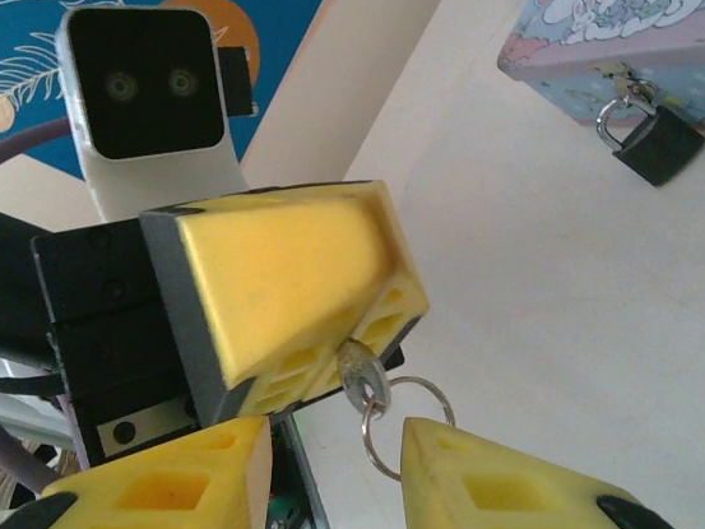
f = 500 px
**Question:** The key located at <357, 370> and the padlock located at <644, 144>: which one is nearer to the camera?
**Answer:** the key

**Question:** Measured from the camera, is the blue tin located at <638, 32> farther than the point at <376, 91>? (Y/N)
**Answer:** N

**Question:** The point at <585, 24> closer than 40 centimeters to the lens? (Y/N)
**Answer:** Y

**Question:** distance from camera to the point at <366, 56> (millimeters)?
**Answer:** roughly 732 millimeters

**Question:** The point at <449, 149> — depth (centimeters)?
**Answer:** roughly 48.7 centimeters

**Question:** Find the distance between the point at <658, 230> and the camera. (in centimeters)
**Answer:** roughly 26.6 centimeters

